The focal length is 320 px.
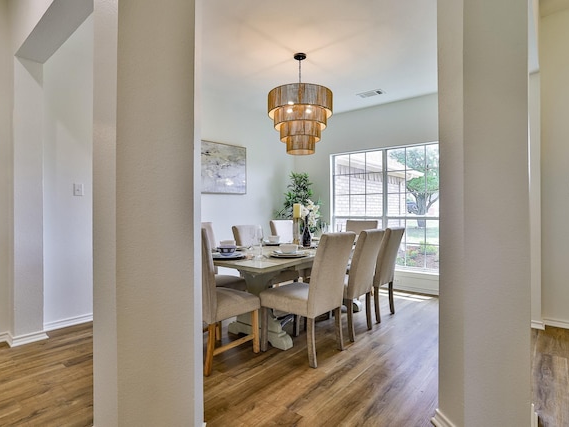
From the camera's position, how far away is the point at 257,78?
3890 millimetres

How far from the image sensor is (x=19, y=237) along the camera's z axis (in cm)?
256

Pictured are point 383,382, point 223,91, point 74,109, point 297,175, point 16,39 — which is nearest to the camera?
point 383,382

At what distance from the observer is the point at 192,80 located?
136 cm

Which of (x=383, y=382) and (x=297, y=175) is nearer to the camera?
(x=383, y=382)

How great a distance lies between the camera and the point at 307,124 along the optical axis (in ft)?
10.1

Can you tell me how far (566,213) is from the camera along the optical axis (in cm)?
305

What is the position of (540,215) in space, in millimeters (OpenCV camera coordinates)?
(2469, 20, 3123)

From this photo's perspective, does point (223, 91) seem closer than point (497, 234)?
No

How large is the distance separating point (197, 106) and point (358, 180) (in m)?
4.23

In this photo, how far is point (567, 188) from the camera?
304 cm

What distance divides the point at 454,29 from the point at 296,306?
1882mm

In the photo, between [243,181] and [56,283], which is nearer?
[56,283]

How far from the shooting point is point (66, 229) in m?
3.00

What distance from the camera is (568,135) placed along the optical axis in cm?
302

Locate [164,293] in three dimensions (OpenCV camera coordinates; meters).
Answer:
(-0.50, 0.33, 1.30)

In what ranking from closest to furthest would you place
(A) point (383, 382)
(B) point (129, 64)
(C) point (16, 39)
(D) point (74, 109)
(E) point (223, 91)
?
1. (B) point (129, 64)
2. (A) point (383, 382)
3. (C) point (16, 39)
4. (D) point (74, 109)
5. (E) point (223, 91)

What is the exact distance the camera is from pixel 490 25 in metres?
1.38

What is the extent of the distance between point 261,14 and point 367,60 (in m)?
1.36

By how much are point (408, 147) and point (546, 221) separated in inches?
81.9

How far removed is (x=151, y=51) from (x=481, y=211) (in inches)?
59.9

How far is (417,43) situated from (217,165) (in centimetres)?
281

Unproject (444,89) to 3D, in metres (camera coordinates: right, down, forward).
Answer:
(0.73, -0.57, 1.46)
